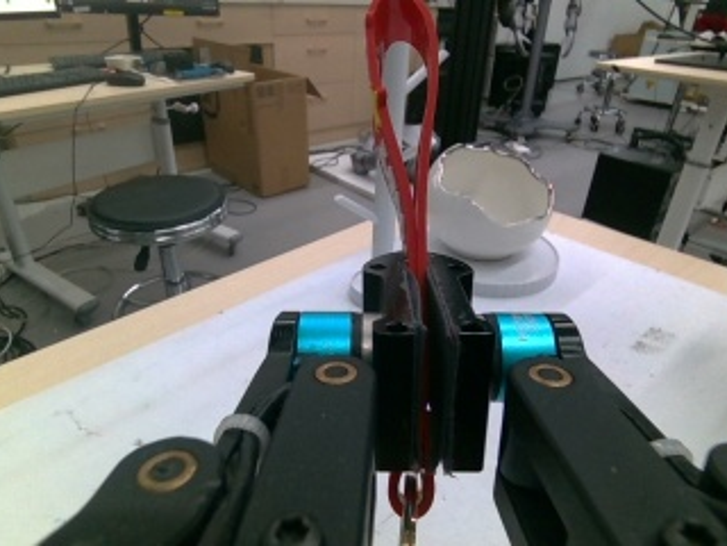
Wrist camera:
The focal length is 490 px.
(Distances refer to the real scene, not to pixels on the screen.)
| measured distance the spot at pixel (344, 92) to the spot at pixel (305, 214) | 1.2m |
| measured distance the spot at pixel (176, 265) to the spot at pixel (246, 333) | 0.9m |
| measured distance the spot at pixel (675, 390) to the spot at pixel (723, 221) | 2.5m |
| nearer to lens (the spot at pixel (305, 214) / the spot at pixel (344, 92)) | The spot at pixel (305, 214) |
| depth excess of the spot at pixel (723, 221) over the spot at pixel (176, 265) | 1.1m |
| viewer distance to the spot at pixel (246, 333) | 0.4m |
| camera range to the spot at pixel (675, 390) | 0.4m |
| range to the spot at pixel (516, 296) | 0.5m |
